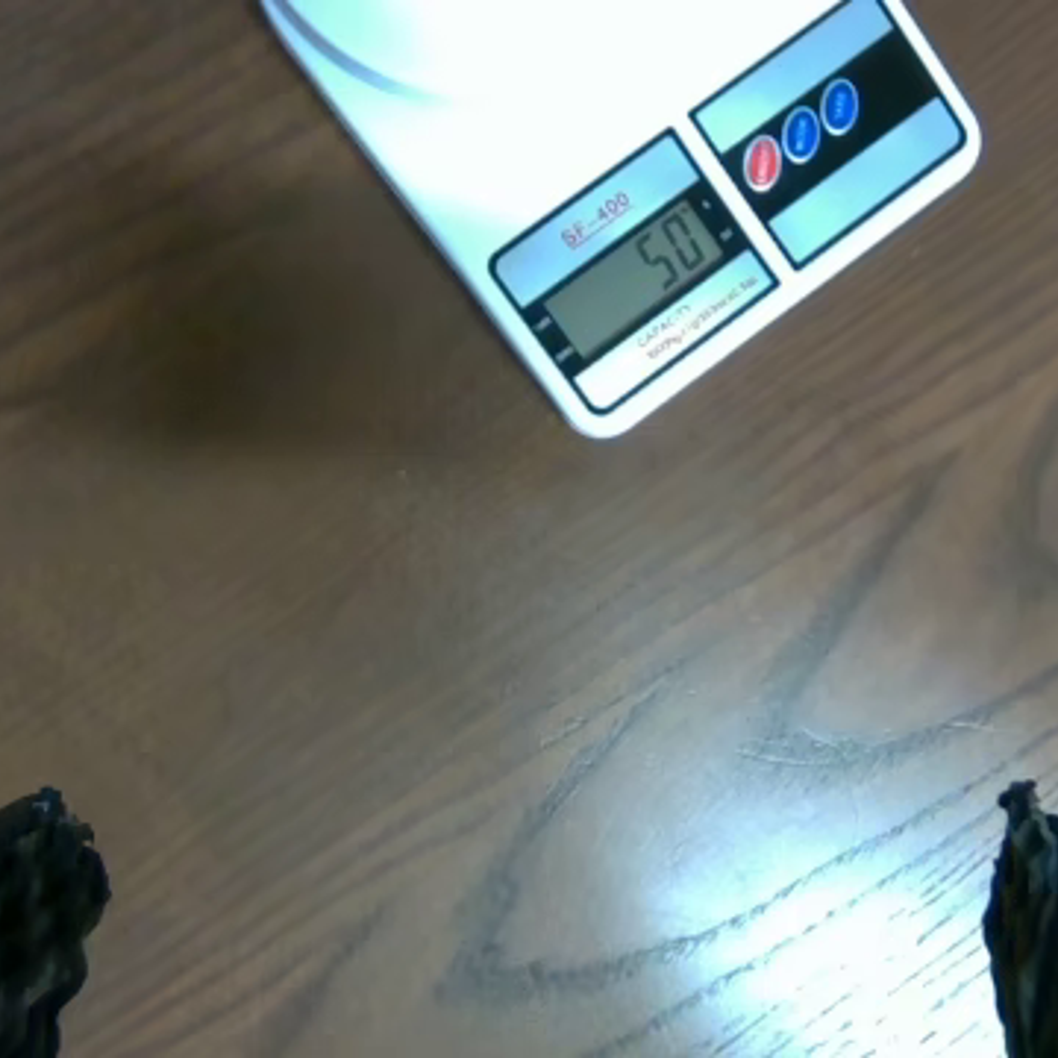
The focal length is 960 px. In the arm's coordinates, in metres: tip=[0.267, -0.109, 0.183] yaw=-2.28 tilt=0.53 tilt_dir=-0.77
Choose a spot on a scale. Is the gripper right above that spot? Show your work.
Scale: pixel (653, 157)
Spot straight below the gripper: (525, 692)
Error right in the image ≈ 0.034 m
Error up in the image ≈ 0.153 m
Image right, in the arm's axes = (cos(yaw), sin(yaw)) = (cos(-2.28), sin(-2.28)) = (-0.651, -0.759)
Image up, in the arm's axes = (-sin(yaw), cos(yaw)) = (0.759, -0.651)
Move = error right × image right + error up × image up = 0.034 × (-0.651, -0.759) + 0.153 × (0.759, -0.651) = (0.094, -0.125) m
Goal = tip + move = (0.267, -0.109) + (0.094, -0.125) = (0.361, -0.234) m
Length of the move = √(0.094² + (-0.125)²) = 0.156 m
Lined up (within 0.02 m)? 0.156 ≥ 0.02, so no
